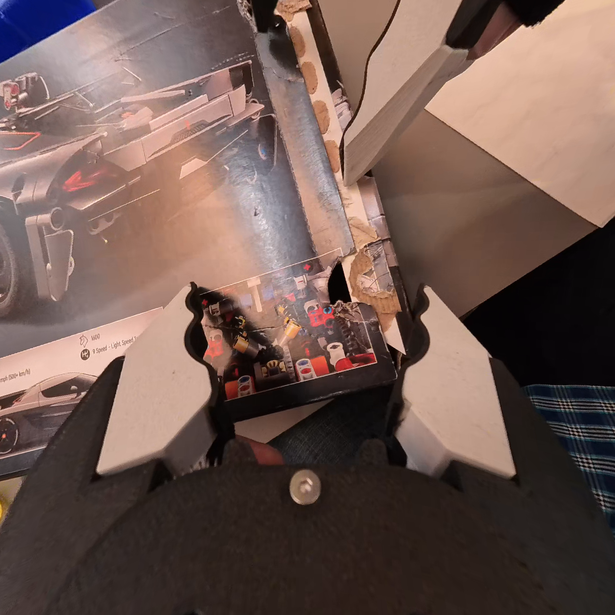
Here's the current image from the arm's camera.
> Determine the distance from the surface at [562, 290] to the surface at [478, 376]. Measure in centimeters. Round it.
Roughly 24 cm.
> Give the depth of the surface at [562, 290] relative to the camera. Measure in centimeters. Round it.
I'd estimate 23 cm.
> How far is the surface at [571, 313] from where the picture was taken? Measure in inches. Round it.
It's roughly 9 in from the lens.
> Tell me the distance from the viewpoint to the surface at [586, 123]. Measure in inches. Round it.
7 in from the camera.
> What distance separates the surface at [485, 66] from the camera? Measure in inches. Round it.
Around 7 in.
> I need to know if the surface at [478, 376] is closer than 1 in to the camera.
no
